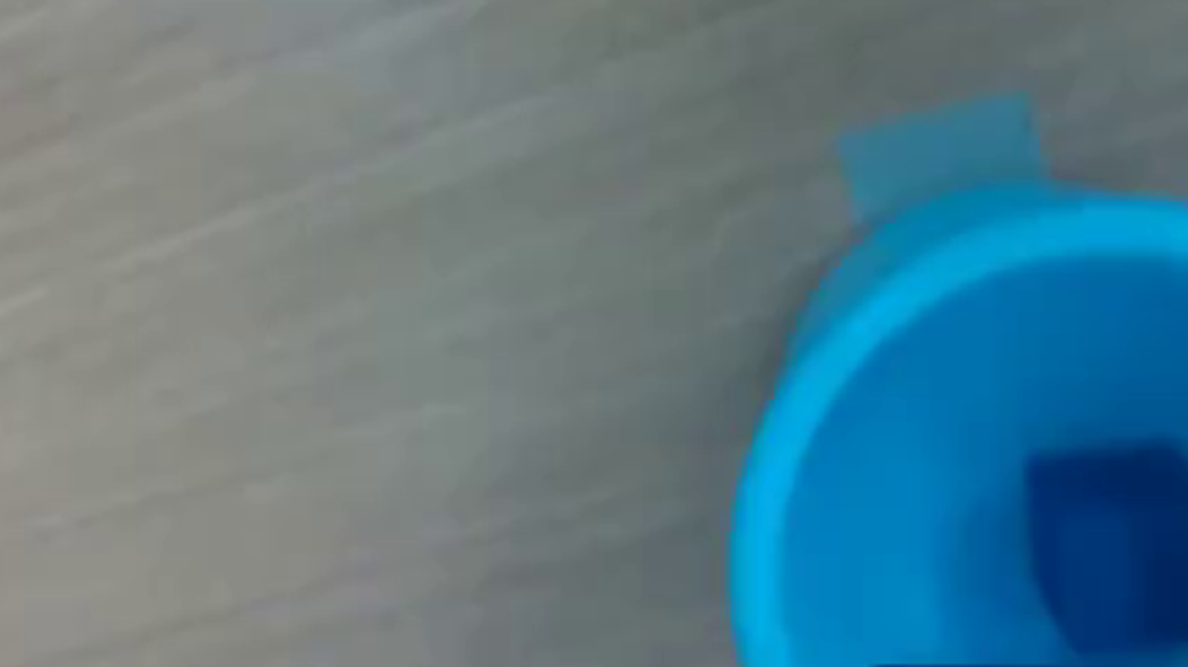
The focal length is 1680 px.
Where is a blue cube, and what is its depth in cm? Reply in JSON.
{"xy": [1123, 525], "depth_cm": 27.4}
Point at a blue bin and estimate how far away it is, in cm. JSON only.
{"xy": [1001, 329], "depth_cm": 29.3}
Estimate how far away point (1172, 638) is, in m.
0.276
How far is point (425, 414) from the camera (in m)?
0.305
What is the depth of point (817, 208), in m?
0.295
